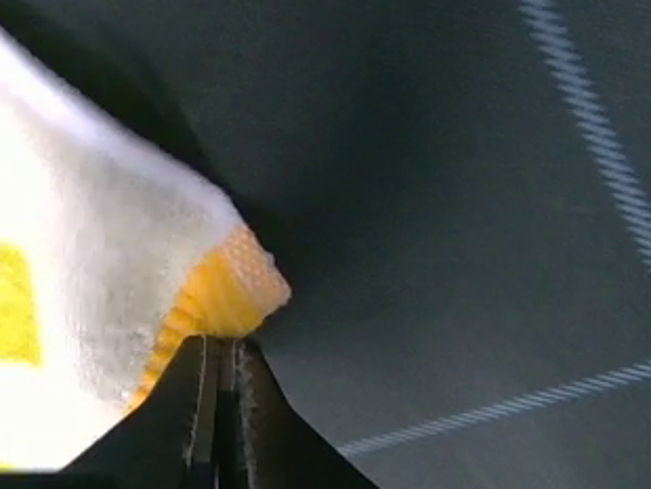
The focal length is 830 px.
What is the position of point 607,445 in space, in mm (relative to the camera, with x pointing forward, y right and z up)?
(148, 49, -35)

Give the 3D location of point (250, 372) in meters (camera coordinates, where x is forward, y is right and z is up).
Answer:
(0.123, -0.011, -0.019)

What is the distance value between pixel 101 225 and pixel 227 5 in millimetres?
45

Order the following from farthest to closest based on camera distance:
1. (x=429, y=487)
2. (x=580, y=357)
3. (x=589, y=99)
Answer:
1. (x=429, y=487)
2. (x=580, y=357)
3. (x=589, y=99)

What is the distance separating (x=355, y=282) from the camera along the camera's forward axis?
142mm

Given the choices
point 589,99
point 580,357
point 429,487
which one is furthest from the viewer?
point 429,487

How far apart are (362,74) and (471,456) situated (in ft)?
0.248

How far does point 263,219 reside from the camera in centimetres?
14.0

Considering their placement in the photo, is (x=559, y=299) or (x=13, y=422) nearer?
(x=559, y=299)

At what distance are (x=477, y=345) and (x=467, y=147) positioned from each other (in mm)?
36

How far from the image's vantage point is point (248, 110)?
0.130 metres

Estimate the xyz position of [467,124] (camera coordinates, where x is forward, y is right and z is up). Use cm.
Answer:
(12.4, 2.0, 1.7)

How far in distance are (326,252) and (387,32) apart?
39 mm

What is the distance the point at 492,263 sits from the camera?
134 mm

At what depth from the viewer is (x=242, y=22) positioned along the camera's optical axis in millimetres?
123

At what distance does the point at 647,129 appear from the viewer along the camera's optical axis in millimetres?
119

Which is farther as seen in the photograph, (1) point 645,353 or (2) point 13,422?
(2) point 13,422

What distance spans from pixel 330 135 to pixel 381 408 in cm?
5.5

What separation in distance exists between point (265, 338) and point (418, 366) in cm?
2.8

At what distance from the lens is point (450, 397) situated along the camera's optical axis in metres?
0.150

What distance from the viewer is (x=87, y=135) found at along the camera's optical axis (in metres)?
0.135

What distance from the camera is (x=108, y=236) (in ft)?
0.469

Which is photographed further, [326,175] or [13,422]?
[13,422]
